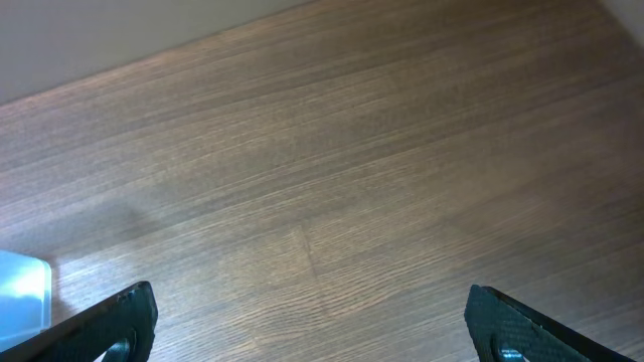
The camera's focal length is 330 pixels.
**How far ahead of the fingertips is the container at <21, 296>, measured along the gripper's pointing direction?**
Estimated 15.7 cm.

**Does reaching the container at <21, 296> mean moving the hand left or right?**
That's left.

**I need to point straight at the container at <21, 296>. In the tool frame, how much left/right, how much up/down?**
Go 28.0 cm to the left and 15.4 cm down.

